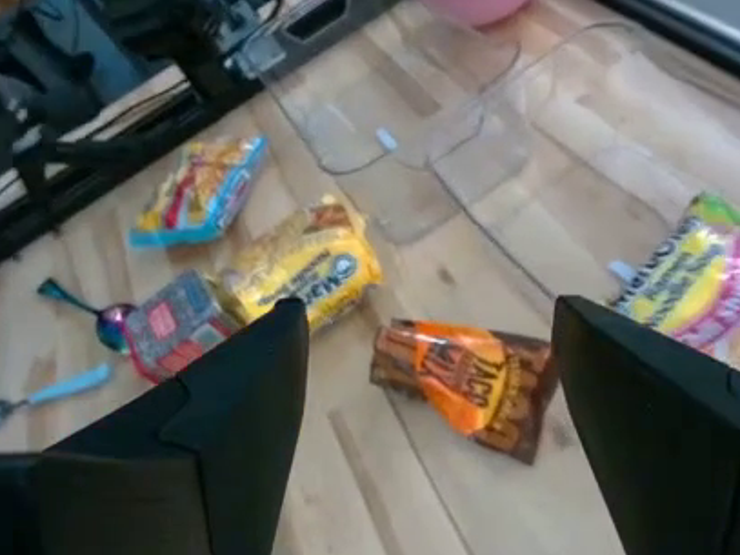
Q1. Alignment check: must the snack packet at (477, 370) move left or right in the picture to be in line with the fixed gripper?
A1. Left

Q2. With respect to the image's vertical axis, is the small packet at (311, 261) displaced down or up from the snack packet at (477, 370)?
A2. Up

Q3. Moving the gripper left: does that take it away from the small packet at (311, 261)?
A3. No

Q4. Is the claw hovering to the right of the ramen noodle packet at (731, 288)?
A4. No

